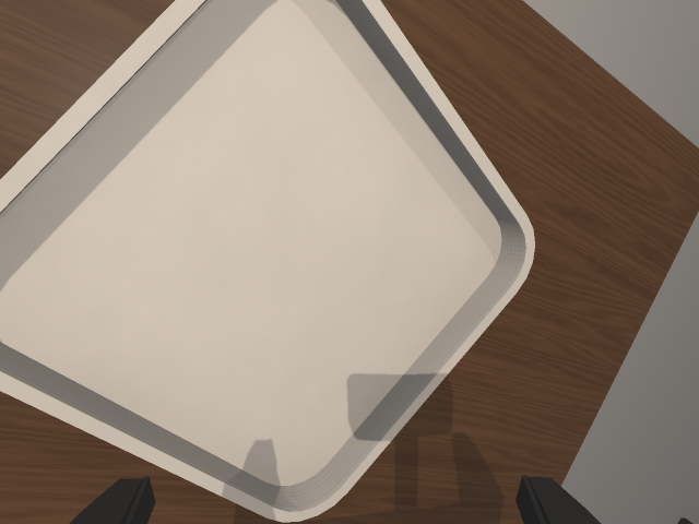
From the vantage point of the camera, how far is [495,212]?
29.3 centimetres

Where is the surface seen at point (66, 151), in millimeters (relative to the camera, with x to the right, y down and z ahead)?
(-116, -45, 196)

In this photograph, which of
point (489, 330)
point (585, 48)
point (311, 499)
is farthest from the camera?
point (585, 48)

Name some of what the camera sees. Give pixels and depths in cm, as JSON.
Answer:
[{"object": "tray", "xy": [255, 249], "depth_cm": 24.1}]

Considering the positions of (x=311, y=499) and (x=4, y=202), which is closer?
(x=4, y=202)

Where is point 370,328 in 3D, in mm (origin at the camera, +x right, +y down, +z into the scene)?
(13, 39, 284)

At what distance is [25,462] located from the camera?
22.7 cm

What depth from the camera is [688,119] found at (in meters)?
1.654

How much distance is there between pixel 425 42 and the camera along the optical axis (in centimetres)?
25.1

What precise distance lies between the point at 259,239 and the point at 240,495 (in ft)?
0.446

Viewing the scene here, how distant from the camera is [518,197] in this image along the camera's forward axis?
0.307 m

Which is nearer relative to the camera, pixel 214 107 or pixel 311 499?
pixel 214 107

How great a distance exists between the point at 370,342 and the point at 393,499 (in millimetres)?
131

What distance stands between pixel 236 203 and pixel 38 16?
0.103 m

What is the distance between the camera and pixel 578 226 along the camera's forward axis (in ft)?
1.108

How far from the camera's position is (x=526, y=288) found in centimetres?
33.4

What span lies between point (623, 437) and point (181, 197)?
235.8 cm

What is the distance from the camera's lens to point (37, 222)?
0.199m
